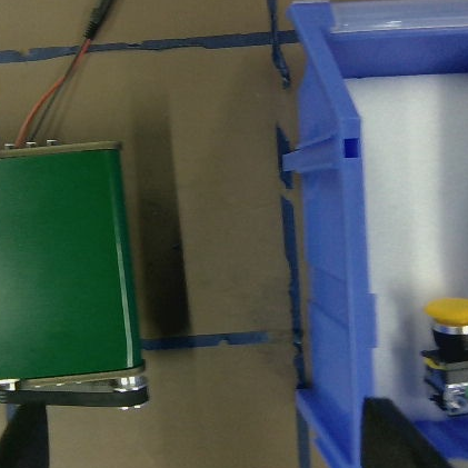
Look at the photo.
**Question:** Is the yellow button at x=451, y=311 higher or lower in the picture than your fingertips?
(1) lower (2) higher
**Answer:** 2

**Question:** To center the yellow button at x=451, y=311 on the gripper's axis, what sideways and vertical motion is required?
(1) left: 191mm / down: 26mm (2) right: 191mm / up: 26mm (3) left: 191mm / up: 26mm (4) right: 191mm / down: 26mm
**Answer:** 4

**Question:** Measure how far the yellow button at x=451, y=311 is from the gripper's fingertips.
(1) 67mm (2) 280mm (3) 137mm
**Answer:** 2

